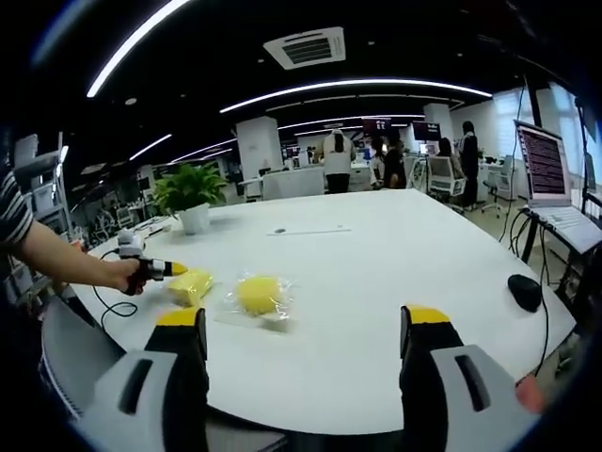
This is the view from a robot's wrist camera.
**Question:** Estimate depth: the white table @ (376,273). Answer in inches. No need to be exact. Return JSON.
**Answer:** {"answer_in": 15}

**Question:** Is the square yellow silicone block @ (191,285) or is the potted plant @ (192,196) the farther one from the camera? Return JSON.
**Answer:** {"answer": "potted plant"}

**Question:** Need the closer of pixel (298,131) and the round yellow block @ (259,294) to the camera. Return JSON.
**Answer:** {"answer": "round yellow block @ (259,294)"}

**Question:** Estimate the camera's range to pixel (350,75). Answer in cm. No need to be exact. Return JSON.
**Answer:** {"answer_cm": 304}

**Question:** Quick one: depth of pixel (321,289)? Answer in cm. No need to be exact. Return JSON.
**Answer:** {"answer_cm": 36}

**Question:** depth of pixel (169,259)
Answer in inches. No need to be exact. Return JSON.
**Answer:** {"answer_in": 23}

